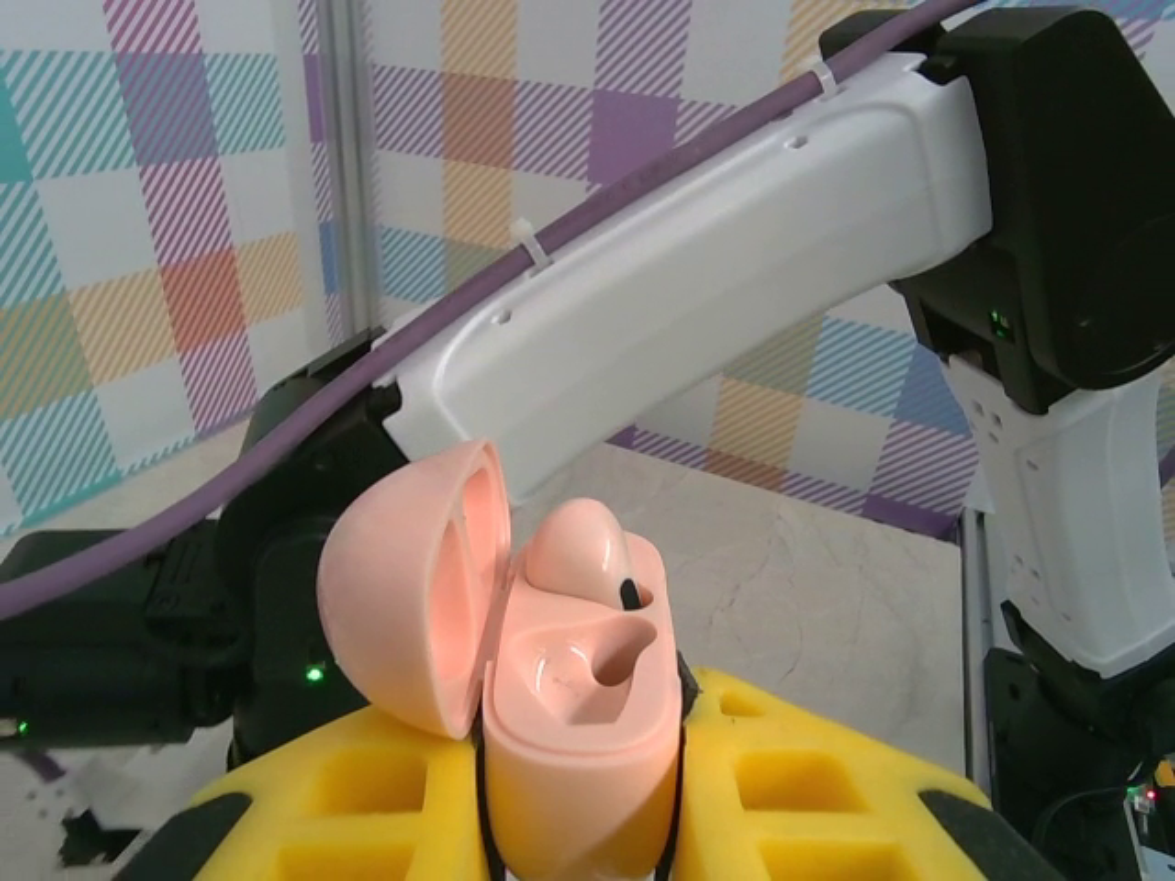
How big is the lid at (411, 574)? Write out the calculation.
Actual size ≈ 2.8 cm
Edges: (382, 709), (437, 456)
Apparent size = √((437 − 382)² + (709 − 456)²) = 259 px
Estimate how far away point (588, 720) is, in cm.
7.3
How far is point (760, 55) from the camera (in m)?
0.64
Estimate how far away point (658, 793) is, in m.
0.07
